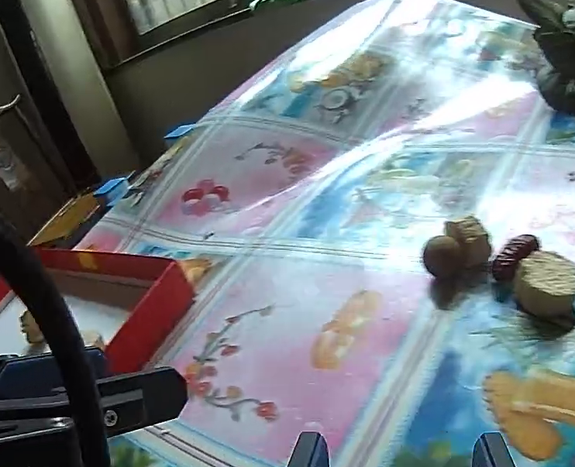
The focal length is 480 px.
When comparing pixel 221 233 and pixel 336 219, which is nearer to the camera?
pixel 336 219

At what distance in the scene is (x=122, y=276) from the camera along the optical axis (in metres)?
0.355

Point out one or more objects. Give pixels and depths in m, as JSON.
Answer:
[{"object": "pale lumpy chunk", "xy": [471, 236], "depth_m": 0.228}]

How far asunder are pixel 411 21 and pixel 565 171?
331 millimetres

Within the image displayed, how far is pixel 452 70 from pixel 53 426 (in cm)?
48.7

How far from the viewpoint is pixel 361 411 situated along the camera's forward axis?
7.51 inches

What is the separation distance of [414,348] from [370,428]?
4.6cm

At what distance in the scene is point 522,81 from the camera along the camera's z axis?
1.448 feet

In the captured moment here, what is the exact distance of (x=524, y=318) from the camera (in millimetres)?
198

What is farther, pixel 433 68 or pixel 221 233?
pixel 433 68

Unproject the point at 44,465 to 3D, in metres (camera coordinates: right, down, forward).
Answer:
(-0.059, 0.048, 0.091)

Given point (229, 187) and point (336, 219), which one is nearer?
point (336, 219)

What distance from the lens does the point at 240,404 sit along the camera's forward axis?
0.221 metres

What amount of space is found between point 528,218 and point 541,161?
7.7 cm

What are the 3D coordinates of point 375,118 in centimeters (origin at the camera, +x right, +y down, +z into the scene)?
(7.9, -11.0, 44.1)

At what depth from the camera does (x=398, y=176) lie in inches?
13.90

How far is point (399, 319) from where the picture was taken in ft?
0.748

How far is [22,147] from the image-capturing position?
5.599ft
